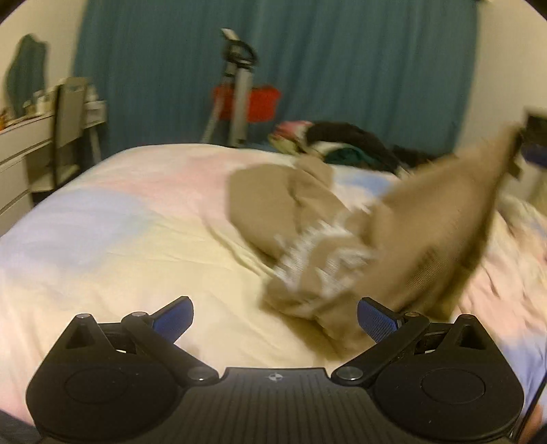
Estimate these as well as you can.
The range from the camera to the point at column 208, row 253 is 10.5 inches.
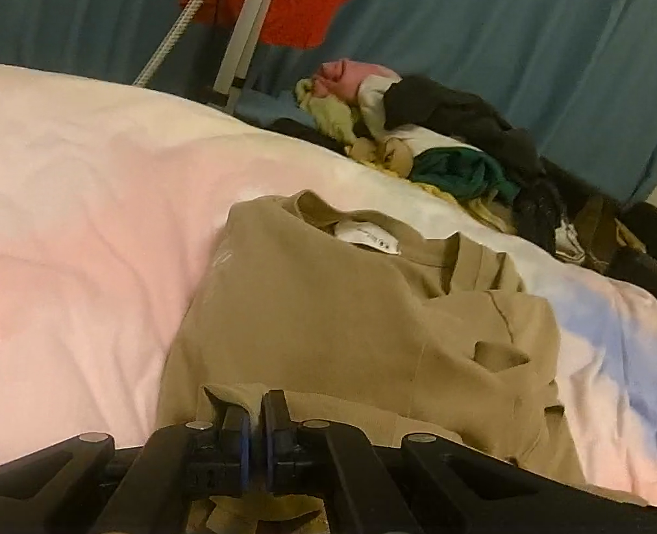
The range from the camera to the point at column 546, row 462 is 8.6 inches.
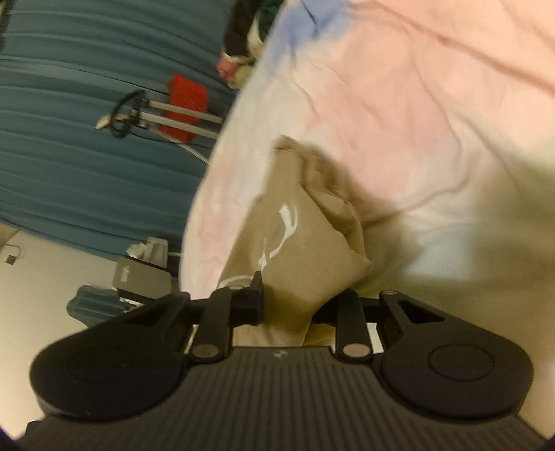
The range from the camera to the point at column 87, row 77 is 42.6 inches.
